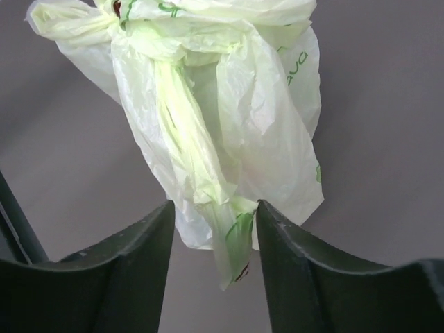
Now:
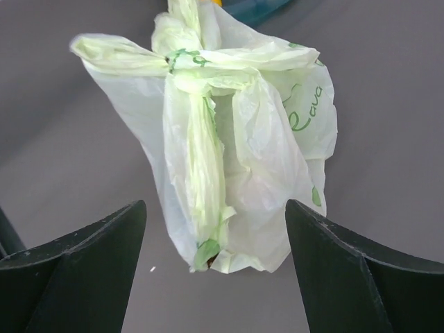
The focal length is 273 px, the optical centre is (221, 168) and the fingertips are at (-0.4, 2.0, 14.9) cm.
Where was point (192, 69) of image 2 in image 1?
[157, 21]
